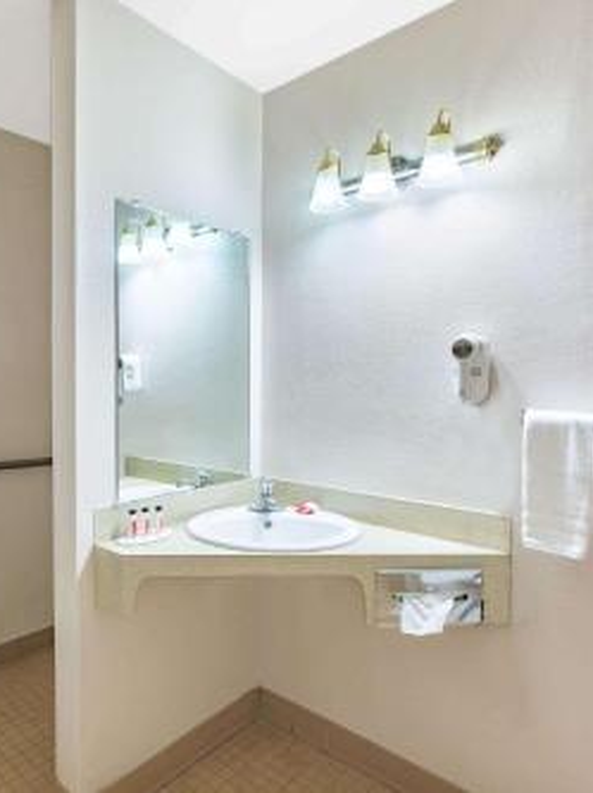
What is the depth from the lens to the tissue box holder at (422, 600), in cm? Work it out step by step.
Edges: (378, 602), (484, 600)
Real span across the line of sight ≈ 29.5 cm
Span in the image = √((484 − 378)² + (602 − 600)²) = 106 px
Focal length ≈ 550 px
Distance from the camera = focal length × real span ÷ span in the image = 550 × 29.5 ÷ 106 = 153.1 cm
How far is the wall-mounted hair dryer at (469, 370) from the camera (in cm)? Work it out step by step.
Edges: (467, 334), (480, 406)
Real span across the line of sight ≈ 20.9 cm
Span in the image = √((480 − 467)² + (406 − 334)²) = 73 px
Distance from the camera = focal length × real span ÷ span in the image = 550 × 20.9 ÷ 73 = 157.5 cm
